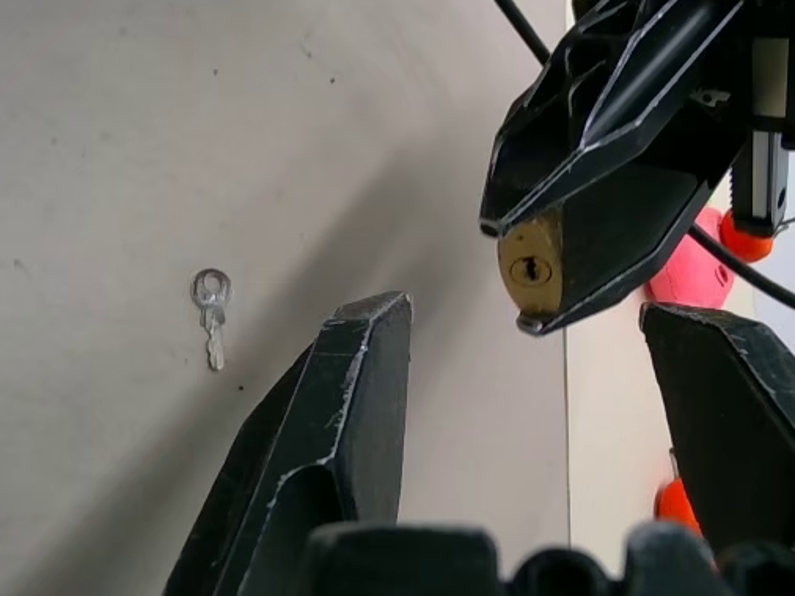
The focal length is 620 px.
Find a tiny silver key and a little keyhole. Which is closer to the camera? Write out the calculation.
Tiny silver key: pixel (212, 315), depth ≈ 14.8 cm
Little keyhole: pixel (531, 271), depth ≈ 10.9 cm
Depths: 10.9 < 14.8
Closer: little keyhole
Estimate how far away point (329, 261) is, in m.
0.190
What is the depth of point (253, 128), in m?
0.174
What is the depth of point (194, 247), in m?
0.148
